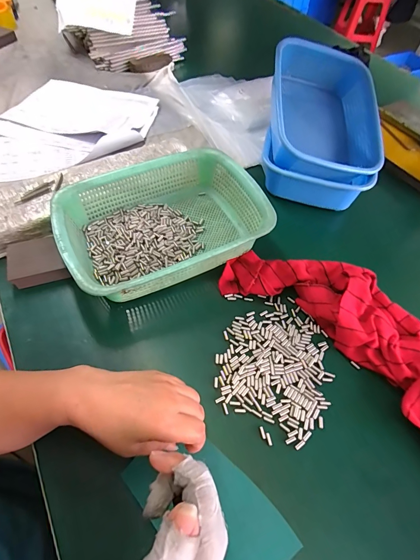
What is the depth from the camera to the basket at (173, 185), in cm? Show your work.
Edge pixels: (60, 256), (262, 189)
Real size parallel to the image plane: about 32.9 cm
Size in the image = sqrt((262 - 60)^2 + (256 - 189)^2) = 213 px
Focal length: about 310 px
Distance from the camera = focal length * real size / size in the image = 310 * 32.9 / 213 = 47.9 cm
